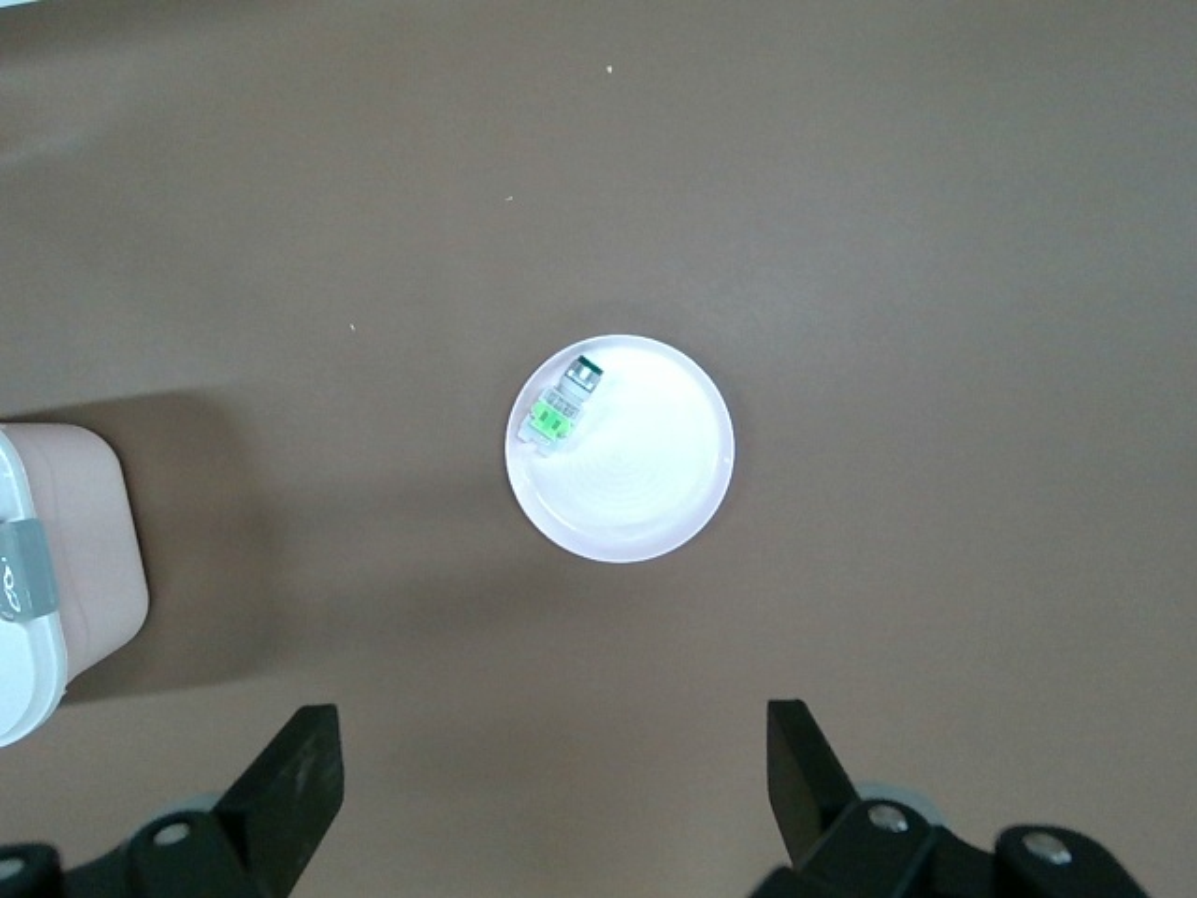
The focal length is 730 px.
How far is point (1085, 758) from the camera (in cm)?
61.1
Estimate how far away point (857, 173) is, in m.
0.57
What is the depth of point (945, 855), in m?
0.10
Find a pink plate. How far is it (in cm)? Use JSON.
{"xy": [636, 494], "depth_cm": 60.1}
